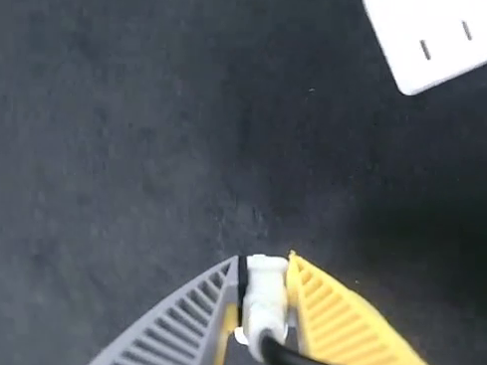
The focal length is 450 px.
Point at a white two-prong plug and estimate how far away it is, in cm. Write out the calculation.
Position in the image: (262, 301)
Endpoints: (242, 305), (287, 311)
Span in the image = sqrt((287 - 242)^2 + (311 - 305)^2) = 45 px
Actual span: about 1.2 cm
Depth = focal length * actual span / span in the image = 450 * 1.2 / 45 = 12.0 cm
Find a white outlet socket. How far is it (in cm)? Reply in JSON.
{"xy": [429, 23], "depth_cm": 13.0}
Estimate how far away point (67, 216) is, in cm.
18.2
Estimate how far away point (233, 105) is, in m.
0.16
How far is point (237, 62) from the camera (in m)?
0.16
